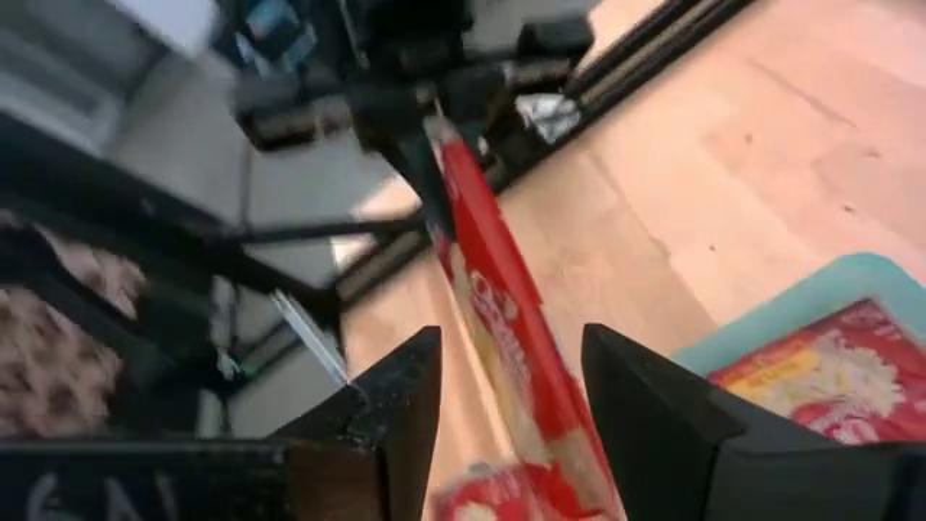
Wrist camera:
Which direction along each gripper axis, and how far, to get the fingertips on the red popcorn bag at (837,377) in centimetres? Leave out the unit. Count left and up and forward as positive.

-24.6, -13.0, 17.8

